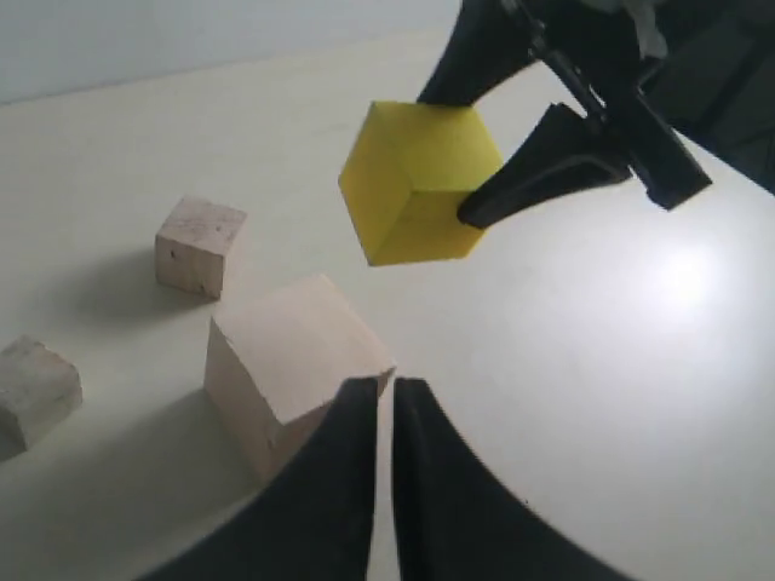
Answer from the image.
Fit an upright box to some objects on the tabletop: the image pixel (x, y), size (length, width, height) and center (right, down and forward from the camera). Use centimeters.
- wooden block: [193, 246]; [4.9, 4.7, 5.0]; [-13.8, -2.9, 44.1] cm

